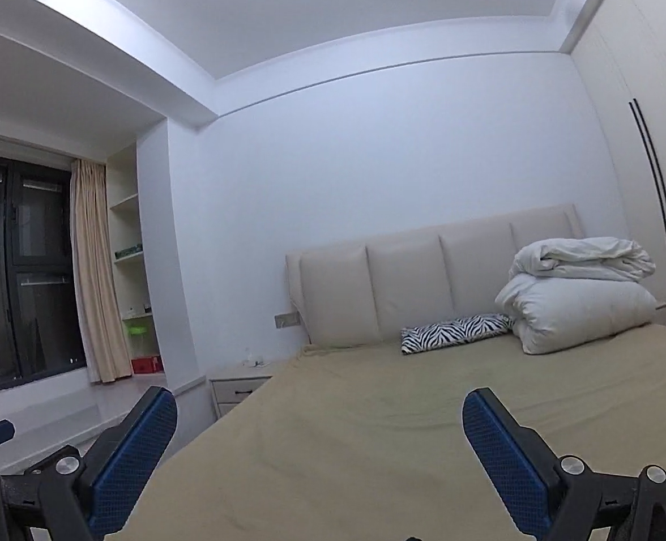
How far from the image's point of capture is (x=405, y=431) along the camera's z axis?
0.853 m

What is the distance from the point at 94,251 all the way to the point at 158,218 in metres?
0.730

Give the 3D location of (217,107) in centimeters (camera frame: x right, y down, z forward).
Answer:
(-92.8, -135.2, 254.6)

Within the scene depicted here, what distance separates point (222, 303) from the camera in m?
2.533

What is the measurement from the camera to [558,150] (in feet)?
6.358

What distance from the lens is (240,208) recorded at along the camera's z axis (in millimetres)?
2504

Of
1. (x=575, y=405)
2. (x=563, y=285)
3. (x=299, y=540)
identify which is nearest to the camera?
(x=299, y=540)

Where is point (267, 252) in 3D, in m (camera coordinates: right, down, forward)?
(-0.461, -0.130, 2.449)

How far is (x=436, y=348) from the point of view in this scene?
167.7 cm

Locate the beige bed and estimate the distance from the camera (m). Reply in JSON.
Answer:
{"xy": [385, 435], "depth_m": 0.845}

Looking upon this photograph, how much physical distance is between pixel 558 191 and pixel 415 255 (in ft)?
3.664

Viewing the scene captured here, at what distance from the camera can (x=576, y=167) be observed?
1906 mm

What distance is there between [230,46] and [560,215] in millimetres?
2593

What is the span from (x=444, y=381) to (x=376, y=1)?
241.3 centimetres

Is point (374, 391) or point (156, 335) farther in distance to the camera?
point (156, 335)

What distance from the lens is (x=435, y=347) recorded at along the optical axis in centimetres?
167.2

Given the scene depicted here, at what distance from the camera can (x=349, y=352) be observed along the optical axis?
6.455 ft

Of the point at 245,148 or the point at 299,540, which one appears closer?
the point at 299,540
